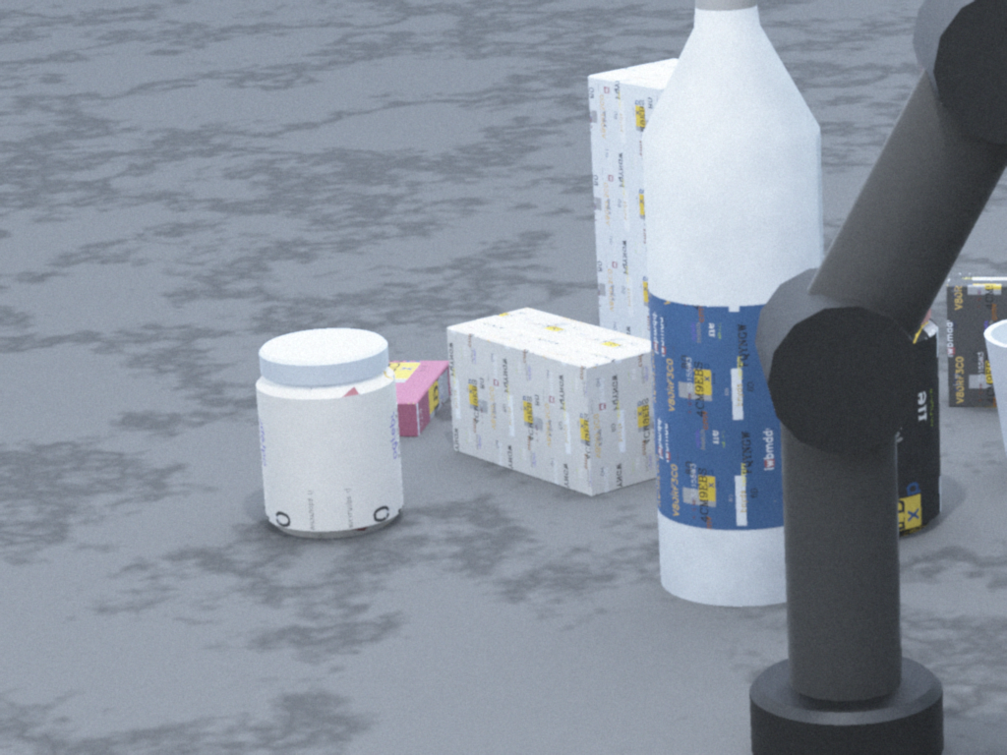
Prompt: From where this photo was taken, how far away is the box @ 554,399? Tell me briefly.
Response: Somewhere near 6.0 feet.

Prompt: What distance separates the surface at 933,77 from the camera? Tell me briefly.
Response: It's roughly 4.4 feet from the lens.

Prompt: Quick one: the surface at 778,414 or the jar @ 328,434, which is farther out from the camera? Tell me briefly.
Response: It would be the jar @ 328,434.

